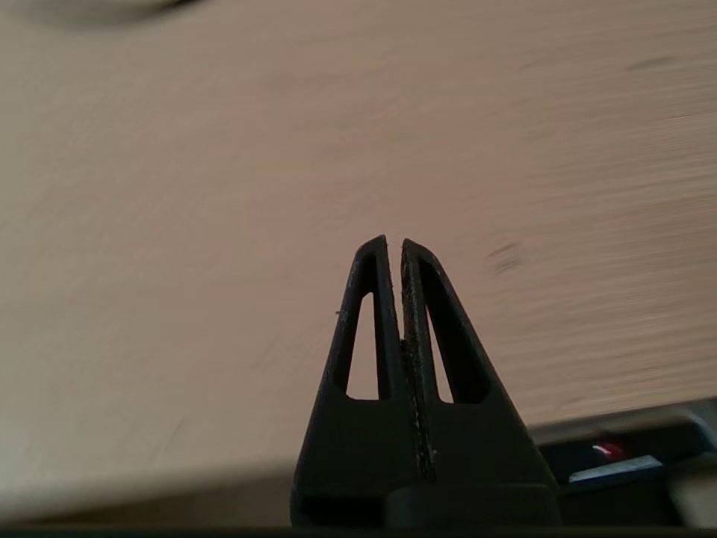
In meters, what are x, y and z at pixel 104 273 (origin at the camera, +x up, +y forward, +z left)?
(-0.002, 0.241, 0.128)

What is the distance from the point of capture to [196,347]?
0.228m

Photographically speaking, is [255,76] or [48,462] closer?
[48,462]

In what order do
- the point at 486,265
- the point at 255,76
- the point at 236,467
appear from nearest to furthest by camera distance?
the point at 236,467, the point at 486,265, the point at 255,76

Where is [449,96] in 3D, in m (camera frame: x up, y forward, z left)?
(0.091, 0.258, -0.048)

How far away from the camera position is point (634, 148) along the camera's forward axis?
24.4 centimetres

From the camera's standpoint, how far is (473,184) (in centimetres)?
24.5

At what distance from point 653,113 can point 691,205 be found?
52 millimetres

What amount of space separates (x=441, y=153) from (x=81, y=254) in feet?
0.628

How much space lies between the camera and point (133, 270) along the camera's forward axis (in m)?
0.240

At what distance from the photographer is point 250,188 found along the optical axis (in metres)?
0.249

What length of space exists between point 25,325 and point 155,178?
0.098 meters

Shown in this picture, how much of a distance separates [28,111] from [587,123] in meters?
0.304

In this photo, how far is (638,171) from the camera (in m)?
0.241

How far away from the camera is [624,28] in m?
0.263

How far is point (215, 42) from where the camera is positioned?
27.1 cm

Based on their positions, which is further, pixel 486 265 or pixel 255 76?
pixel 255 76

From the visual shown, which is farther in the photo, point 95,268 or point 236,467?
point 95,268

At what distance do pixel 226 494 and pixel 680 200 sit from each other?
0.822ft

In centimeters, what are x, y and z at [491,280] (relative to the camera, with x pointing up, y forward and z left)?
(-0.6, 23.3, -6.4)

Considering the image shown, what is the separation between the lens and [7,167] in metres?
0.260

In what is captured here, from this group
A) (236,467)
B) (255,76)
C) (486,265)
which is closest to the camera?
(236,467)

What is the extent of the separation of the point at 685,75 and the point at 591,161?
7.1 centimetres
